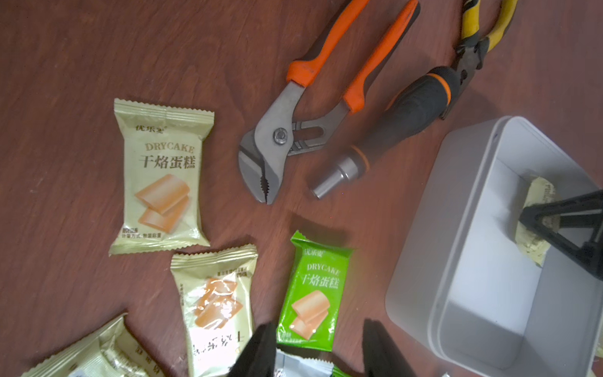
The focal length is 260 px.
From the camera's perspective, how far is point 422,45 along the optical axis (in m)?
0.232

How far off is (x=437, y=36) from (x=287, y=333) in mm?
279

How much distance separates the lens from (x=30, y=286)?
0.161m

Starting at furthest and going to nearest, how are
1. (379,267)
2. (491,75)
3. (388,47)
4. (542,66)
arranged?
(542,66) > (491,75) > (379,267) > (388,47)

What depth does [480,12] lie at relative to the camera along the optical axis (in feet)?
0.830

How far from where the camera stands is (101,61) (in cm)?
16.8

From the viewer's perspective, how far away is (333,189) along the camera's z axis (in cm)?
19.4

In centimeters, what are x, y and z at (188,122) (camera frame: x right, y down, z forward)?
(-7.2, -4.0, 17.1)

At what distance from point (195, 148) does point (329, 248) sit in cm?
11.1

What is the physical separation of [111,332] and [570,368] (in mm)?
365

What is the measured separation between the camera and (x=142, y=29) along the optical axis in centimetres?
17.4

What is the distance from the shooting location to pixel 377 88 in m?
0.218

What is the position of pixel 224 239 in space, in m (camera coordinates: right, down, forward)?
(-0.053, 0.034, 0.188)

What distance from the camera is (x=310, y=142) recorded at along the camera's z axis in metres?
0.193

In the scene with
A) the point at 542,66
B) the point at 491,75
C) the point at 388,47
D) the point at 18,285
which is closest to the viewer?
the point at 18,285

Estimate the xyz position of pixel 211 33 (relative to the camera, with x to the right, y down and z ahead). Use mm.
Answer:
(-62, -102, 184)

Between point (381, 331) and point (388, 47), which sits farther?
point (388, 47)

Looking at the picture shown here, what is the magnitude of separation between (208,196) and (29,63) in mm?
119

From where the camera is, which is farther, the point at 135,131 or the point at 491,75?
the point at 491,75

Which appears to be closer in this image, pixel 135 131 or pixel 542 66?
pixel 135 131

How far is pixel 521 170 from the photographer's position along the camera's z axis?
250mm

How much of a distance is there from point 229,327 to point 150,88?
15.4 cm

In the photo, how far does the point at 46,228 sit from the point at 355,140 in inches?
8.17
